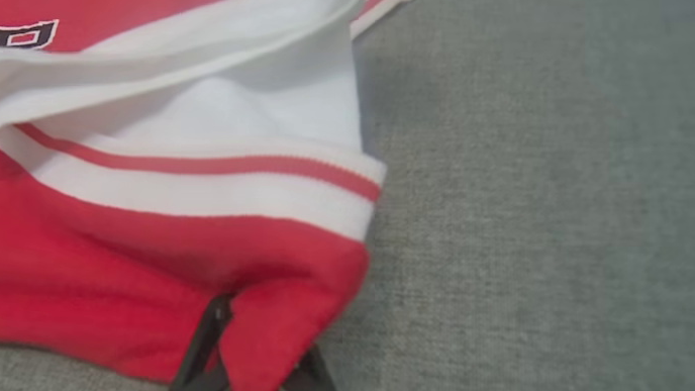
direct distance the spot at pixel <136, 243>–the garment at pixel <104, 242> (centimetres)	1.2
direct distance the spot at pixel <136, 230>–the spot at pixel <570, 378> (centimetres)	8.7
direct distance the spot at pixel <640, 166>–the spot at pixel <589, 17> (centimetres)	6.0
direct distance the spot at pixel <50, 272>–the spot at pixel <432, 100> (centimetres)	10.8
